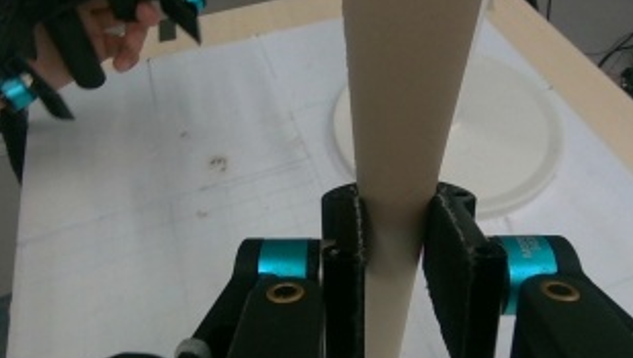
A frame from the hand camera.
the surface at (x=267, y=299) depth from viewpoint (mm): 65
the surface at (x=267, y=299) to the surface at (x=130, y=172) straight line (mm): 375
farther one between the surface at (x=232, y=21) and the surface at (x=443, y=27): surface at (x=232, y=21)
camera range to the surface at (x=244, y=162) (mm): 402
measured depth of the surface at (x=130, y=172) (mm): 405
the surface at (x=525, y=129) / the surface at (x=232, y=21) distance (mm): 376
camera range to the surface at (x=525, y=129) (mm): 389
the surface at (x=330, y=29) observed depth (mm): 521
